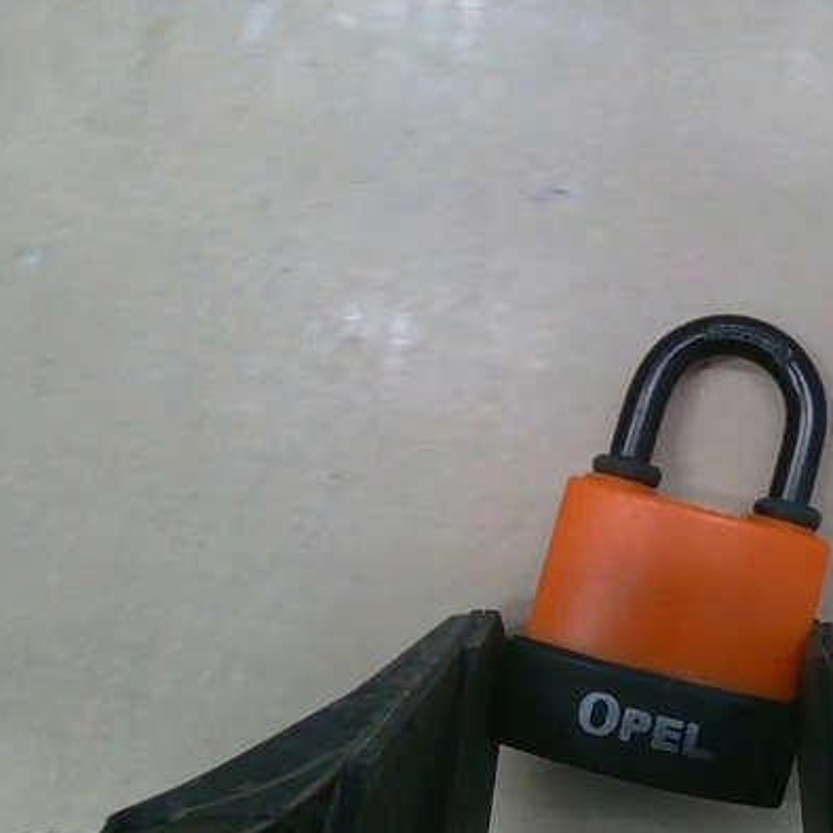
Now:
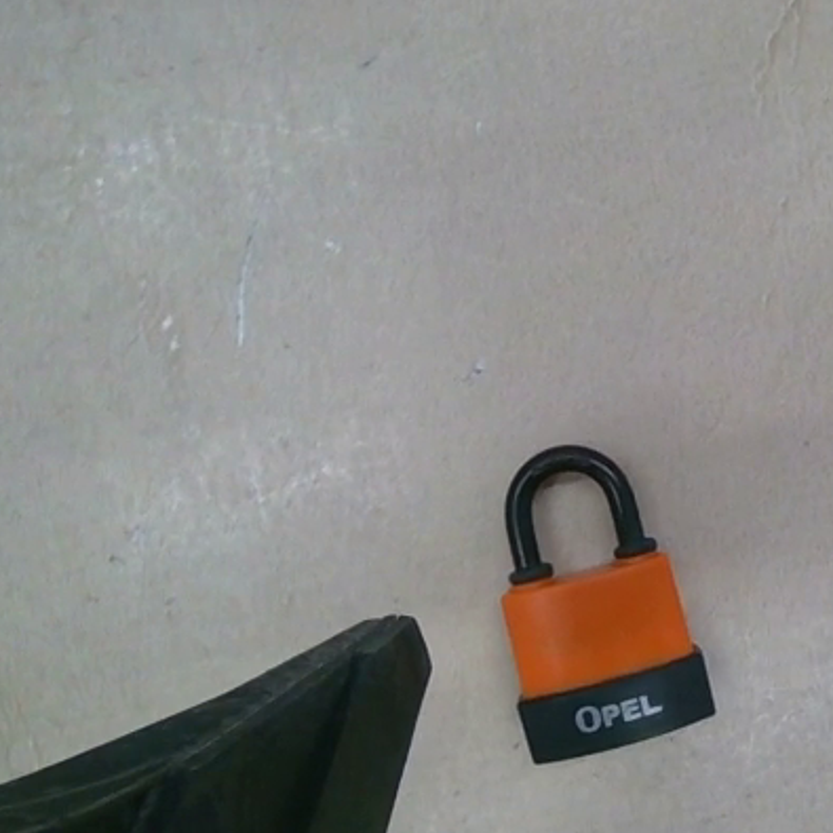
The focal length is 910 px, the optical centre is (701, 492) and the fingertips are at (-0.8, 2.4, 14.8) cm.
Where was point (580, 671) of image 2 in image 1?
[621, 639]
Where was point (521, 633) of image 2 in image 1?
[570, 539]
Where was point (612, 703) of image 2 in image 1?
[645, 710]
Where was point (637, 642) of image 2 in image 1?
[721, 643]
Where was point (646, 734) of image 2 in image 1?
[670, 784]
